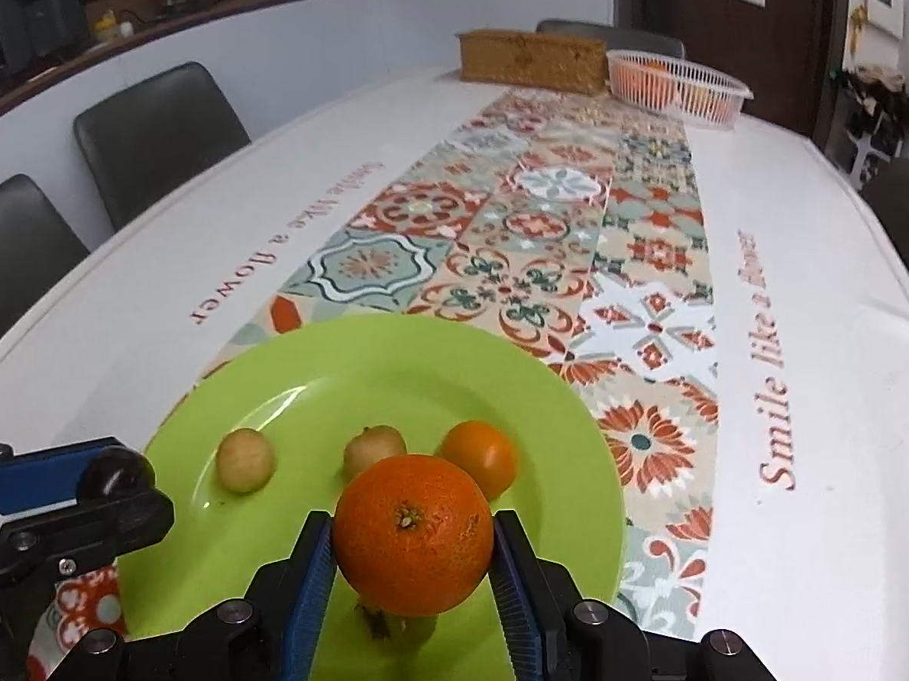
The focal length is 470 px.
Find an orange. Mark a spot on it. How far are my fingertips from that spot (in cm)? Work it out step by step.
Where the fingertips would meet: at (416, 525), depth ≈ 12.9 cm
Orange: at (411, 523), depth ≈ 10.1 cm
Ahead = object depth − fingertip depth = 10.1 − 12.9 = -2.8 cm
Right of the fingertips ≈ -0.1 cm
Down from the fingertips ≈ -0.8 cm
Total distance = √(ahead² + right² + down²) = √((-2.8)² + (-0.1)² + (-0.8)²) = 2.9 cm
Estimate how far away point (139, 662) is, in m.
0.064
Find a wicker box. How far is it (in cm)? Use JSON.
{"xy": [491, 54], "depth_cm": 65.0}
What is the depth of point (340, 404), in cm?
23.1
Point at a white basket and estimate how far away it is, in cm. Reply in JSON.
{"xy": [665, 85], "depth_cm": 54.0}
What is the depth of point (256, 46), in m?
0.972
